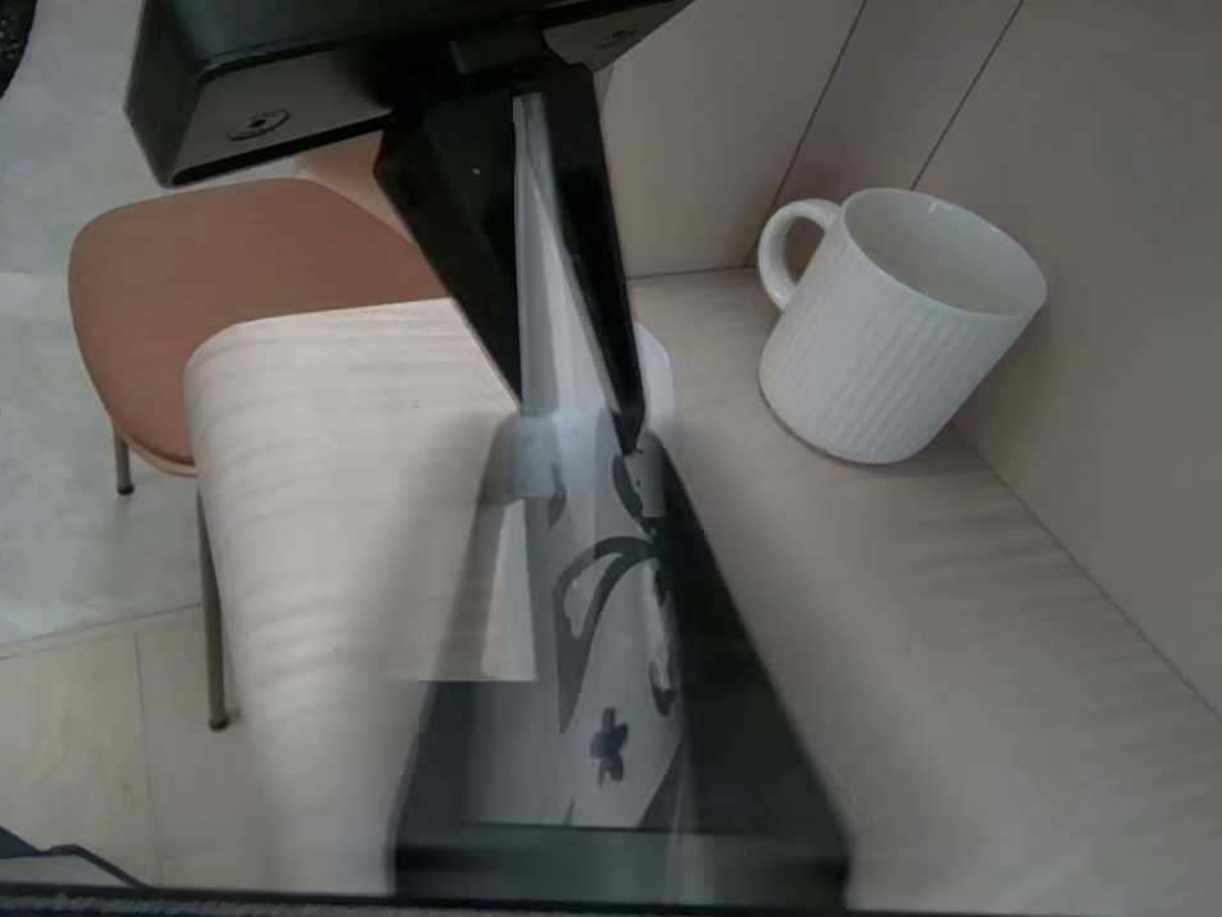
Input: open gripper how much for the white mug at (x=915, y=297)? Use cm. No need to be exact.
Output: 12 centimetres
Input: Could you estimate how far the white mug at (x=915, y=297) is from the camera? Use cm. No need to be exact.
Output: 32 centimetres
